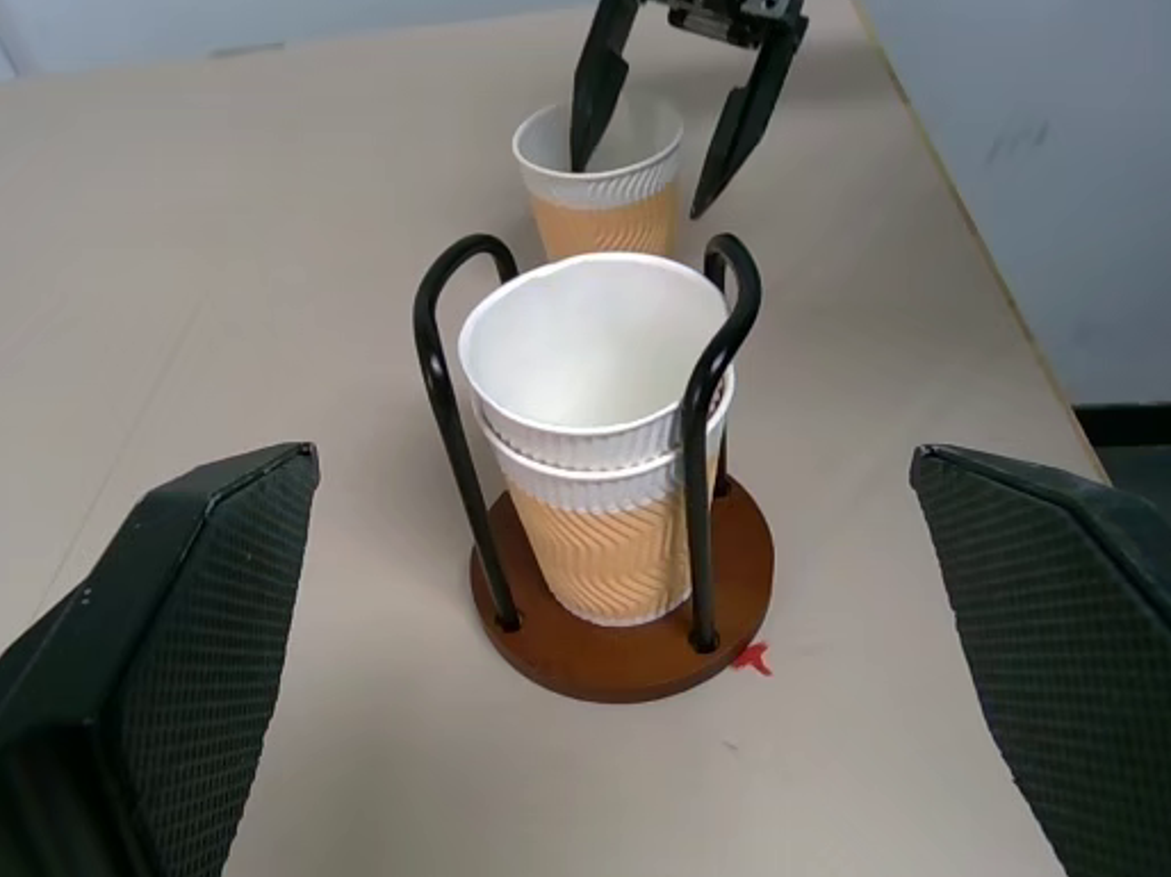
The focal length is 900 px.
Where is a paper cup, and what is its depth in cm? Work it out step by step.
Location: (618, 206)
Edge pixels: (524, 179), (678, 173)
Span in pixels = √((678 - 524)² + (179 - 173)²) = 154 px
Real span ≈ 6.4 cm
Depth = focal length · real span / span in pixels = 900 · 6.4 / 154 = 37.4 cm
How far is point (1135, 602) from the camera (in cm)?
6.6
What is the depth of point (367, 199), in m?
0.504
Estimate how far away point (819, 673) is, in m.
0.267
